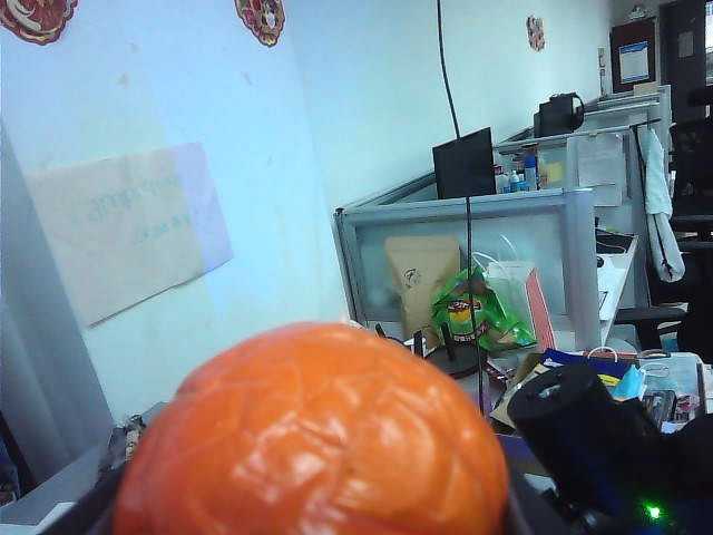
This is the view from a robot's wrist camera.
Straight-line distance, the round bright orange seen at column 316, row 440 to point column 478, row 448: 30 mm.
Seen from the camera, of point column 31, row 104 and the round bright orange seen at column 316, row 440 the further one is point column 31, row 104.
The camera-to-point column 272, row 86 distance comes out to 1017 mm.
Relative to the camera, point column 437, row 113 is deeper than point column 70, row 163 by 1314 mm.
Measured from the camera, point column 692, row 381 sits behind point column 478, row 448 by 742 mm.
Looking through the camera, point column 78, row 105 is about 696 mm away.
